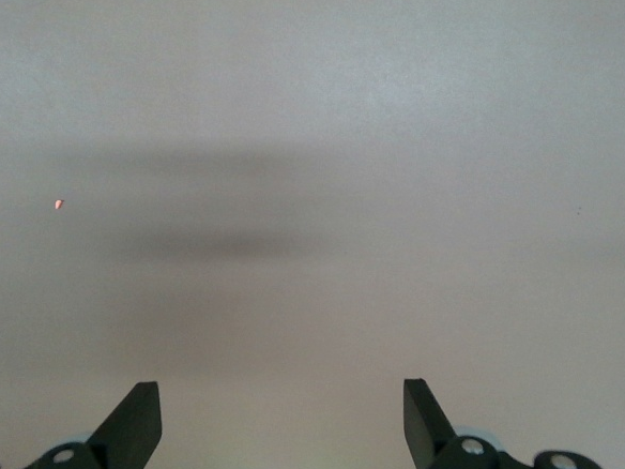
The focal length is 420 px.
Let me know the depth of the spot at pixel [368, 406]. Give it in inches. 23.4 inches
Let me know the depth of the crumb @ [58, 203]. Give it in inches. 20.3 inches
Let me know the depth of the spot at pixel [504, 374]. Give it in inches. 22.8 inches
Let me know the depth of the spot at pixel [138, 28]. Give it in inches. 18.0 inches
